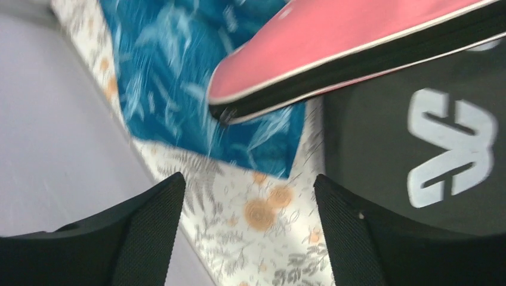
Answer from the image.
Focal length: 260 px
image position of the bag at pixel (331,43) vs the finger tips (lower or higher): higher
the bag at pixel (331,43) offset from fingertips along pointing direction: 79 millimetres
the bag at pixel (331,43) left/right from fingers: right by 53 millimetres
